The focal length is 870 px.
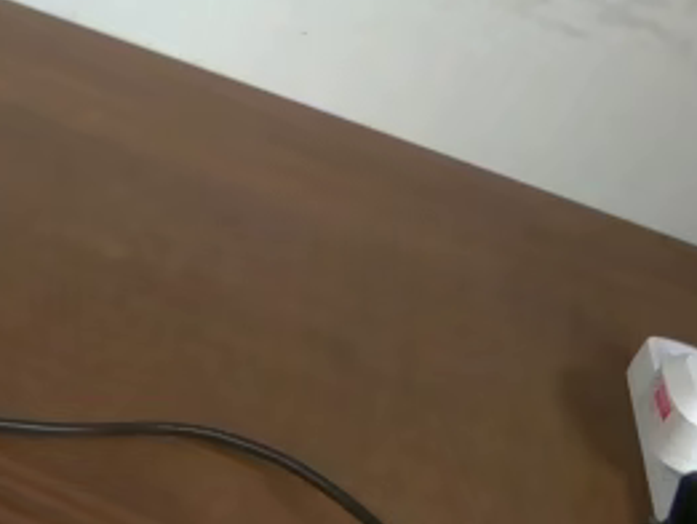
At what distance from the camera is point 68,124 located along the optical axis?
0.496 m

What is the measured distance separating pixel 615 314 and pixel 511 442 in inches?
6.42

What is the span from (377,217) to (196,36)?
20.5cm

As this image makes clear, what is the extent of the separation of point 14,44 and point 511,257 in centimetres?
35.5

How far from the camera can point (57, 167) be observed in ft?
1.490

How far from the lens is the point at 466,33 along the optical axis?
0.591 metres

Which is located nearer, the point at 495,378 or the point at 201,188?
the point at 495,378

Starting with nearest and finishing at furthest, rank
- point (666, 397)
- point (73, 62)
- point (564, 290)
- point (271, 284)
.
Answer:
point (666, 397) → point (271, 284) → point (564, 290) → point (73, 62)

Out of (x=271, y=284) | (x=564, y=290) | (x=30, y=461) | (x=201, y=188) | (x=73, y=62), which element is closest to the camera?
(x=30, y=461)

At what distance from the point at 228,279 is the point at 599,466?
18.9 centimetres

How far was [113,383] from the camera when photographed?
0.341 m

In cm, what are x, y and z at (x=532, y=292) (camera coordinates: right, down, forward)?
(10.4, 1.6, 51.4)

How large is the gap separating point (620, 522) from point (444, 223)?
22.1 cm

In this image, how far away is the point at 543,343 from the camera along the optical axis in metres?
0.474

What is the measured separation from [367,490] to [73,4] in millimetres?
437

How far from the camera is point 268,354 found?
1.278 ft

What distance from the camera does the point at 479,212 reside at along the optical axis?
1.893 ft

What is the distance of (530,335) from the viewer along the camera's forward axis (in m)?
0.477

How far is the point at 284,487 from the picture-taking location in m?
0.331

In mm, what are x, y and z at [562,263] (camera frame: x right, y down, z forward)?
(131, 0, 558)

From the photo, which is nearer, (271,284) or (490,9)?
(271,284)

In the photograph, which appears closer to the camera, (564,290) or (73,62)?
(564,290)

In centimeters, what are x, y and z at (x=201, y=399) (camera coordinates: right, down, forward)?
(-6.0, 5.5, 35.2)
